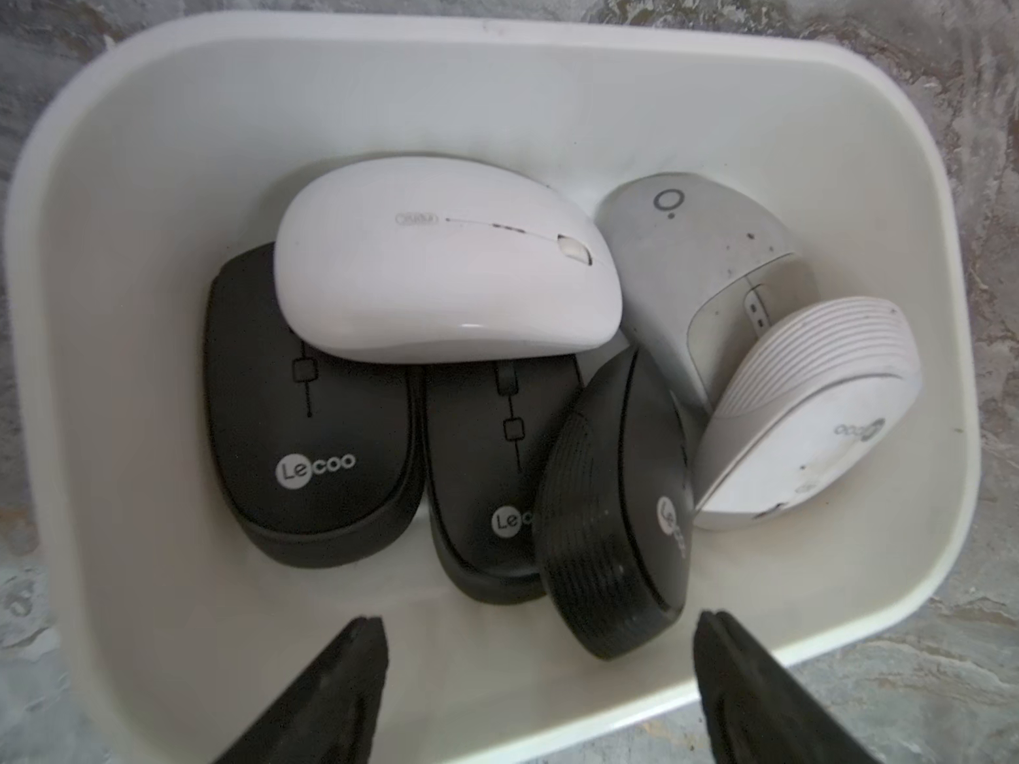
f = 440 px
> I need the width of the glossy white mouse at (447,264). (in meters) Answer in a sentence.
A gripper closing on the glossy white mouse at (447,264) needs an opening of about 0.057 m.
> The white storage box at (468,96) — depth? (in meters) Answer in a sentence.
The photo places the white storage box at (468,96) at a depth of 0.116 m.
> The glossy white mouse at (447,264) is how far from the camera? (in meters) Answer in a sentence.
The distance between the lens and the glossy white mouse at (447,264) is 0.122 m.
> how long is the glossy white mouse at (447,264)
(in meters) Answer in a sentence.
The length of the glossy white mouse at (447,264) is about 0.103 m.
